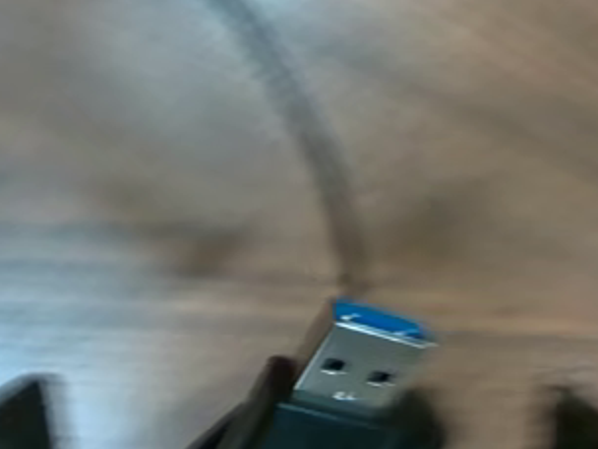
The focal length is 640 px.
pixel (260, 325) camera depth: 29.3 cm
dist pixel (264, 77) to pixel (292, 144): 3.1 cm
measured depth of pixel (158, 318): 27.6 cm
